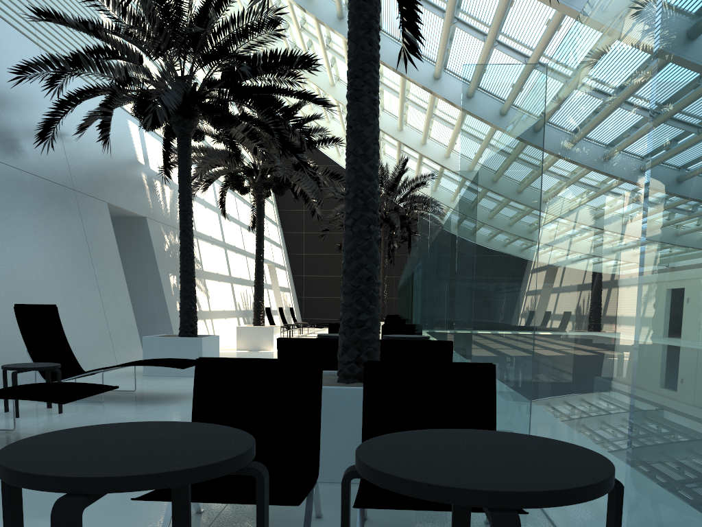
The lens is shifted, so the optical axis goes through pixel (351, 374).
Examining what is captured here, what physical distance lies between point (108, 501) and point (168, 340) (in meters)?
6.55

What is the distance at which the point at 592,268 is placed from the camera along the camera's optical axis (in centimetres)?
273

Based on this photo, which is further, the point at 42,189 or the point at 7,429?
the point at 42,189

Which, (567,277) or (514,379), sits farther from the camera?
(514,379)

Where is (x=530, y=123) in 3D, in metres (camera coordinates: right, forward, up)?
(1.10, 3.65, 1.54)

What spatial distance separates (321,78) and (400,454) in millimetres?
22333

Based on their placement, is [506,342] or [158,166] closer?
[506,342]

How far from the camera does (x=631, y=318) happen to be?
7.46 ft

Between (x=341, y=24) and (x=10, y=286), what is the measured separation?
11.2 metres

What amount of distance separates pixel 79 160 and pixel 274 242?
19930 millimetres

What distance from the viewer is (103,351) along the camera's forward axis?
35.1 feet

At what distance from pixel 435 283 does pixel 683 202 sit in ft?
18.6

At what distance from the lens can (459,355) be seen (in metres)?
3.84

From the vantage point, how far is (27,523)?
3179 millimetres

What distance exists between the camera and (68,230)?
33.8ft

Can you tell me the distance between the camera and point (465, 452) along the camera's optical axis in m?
1.65

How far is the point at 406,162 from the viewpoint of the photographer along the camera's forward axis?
71.1 ft

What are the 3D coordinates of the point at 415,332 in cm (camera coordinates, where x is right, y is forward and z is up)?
(112, 1040, 74)

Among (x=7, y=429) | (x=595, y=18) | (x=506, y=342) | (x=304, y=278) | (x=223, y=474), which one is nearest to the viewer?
(x=223, y=474)

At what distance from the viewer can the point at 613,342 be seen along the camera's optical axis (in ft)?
8.06

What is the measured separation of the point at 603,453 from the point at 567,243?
1168 millimetres

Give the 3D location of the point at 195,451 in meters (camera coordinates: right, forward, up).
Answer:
(-0.42, 1.62, -0.21)

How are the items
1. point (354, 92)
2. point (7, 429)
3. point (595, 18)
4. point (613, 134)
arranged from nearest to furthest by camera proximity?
point (613, 134) → point (595, 18) → point (354, 92) → point (7, 429)
